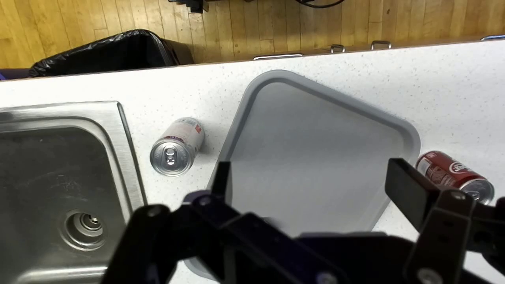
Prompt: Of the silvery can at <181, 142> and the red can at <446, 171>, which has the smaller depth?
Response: silvery can

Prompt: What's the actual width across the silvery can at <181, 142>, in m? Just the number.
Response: 0.05

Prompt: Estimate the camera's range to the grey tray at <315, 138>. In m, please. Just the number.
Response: 0.48

